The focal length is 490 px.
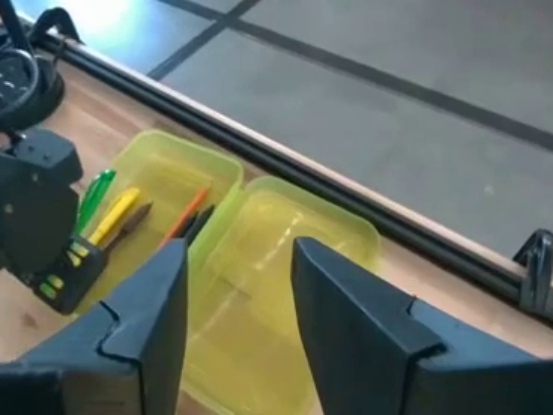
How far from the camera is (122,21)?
218.6cm

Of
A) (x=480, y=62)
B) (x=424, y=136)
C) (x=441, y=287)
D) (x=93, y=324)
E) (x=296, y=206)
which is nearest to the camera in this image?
(x=93, y=324)

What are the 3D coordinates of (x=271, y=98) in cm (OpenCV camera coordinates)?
(-2.3, -41.2, 184.8)

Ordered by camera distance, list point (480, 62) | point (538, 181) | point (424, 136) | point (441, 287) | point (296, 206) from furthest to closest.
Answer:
point (480, 62) > point (424, 136) > point (538, 181) > point (296, 206) > point (441, 287)

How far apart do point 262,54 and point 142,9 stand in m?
0.704

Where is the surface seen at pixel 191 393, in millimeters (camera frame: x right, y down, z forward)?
(-71, 153, 406)

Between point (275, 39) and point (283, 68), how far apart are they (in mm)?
193

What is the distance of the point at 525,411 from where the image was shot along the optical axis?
0.048 m

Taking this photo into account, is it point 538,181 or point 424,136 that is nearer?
point 538,181

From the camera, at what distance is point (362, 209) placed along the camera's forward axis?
0.496 meters

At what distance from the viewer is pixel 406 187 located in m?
1.590

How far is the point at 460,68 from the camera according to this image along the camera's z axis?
1.911 metres

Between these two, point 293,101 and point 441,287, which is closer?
point 441,287

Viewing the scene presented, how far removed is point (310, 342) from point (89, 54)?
675 mm

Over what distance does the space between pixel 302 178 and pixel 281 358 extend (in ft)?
0.609

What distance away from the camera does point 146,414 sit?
0.198 ft

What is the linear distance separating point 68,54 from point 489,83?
1.606 metres

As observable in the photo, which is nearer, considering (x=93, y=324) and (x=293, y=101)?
(x=93, y=324)

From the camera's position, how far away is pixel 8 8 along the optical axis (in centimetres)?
54.7

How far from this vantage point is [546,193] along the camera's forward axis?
1.562m

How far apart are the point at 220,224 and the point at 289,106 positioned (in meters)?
1.410

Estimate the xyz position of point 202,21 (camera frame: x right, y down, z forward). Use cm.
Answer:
(-33.8, -84.6, 216.6)

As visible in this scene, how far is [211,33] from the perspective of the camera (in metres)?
2.108
